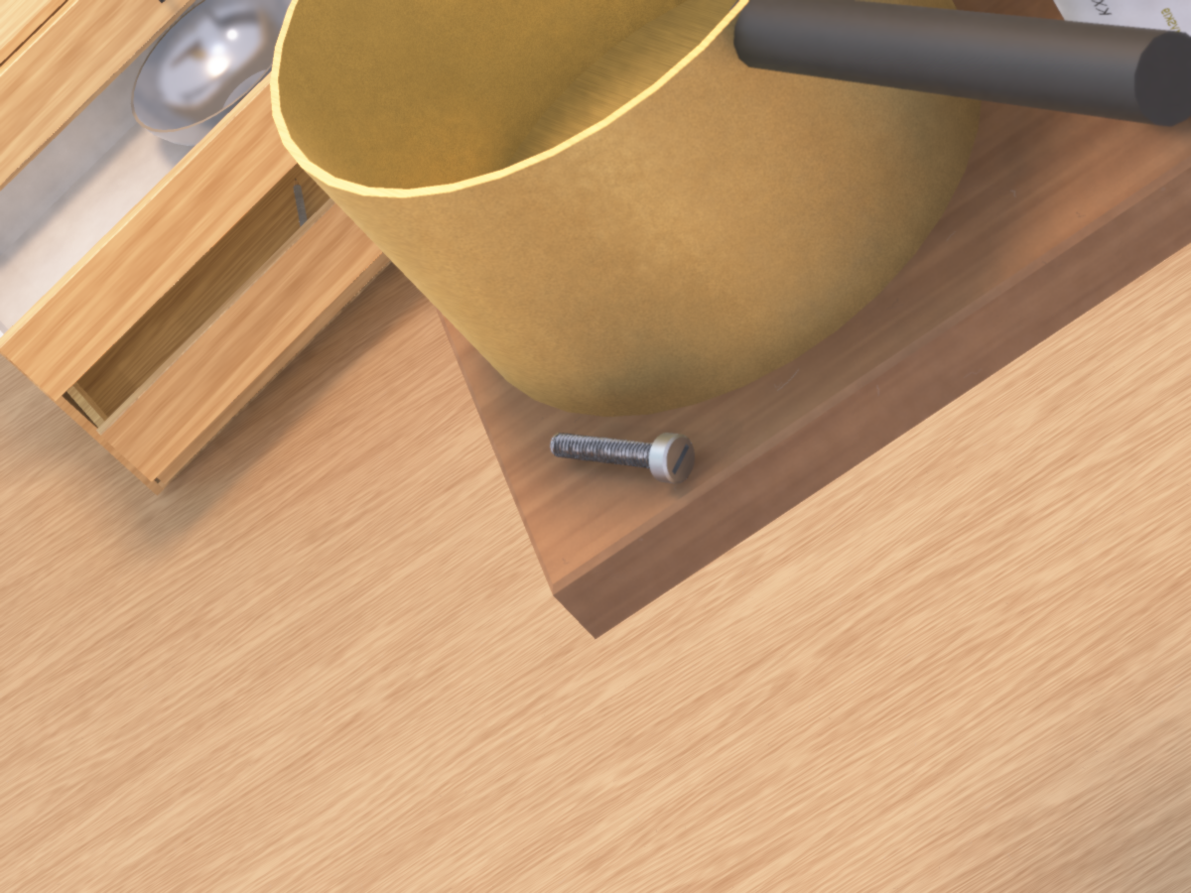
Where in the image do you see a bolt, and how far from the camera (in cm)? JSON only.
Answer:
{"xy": [656, 455], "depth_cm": 79.6}

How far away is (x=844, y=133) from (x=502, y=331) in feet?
0.41

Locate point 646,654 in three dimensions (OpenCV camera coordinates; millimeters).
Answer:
(41, 167, 2112)

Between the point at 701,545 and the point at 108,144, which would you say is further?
the point at 108,144

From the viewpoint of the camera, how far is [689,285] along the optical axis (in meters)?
0.78

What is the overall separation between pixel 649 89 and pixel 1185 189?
0.550ft

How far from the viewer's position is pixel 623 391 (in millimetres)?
823

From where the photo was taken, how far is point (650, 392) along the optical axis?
0.82 metres

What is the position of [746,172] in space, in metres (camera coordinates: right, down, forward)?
(0.044, -0.079, 0.761)

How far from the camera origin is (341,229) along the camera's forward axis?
2.42 metres

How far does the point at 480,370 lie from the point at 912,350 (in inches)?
6.55

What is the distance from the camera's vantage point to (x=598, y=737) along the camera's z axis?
2.08m

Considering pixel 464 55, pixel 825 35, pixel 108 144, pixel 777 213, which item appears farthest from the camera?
pixel 108 144

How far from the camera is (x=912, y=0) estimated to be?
31.39 inches

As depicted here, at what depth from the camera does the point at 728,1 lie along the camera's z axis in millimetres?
930

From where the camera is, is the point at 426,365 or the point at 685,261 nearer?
the point at 685,261

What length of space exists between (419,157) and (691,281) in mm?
160

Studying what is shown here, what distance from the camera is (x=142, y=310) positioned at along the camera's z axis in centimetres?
226.4
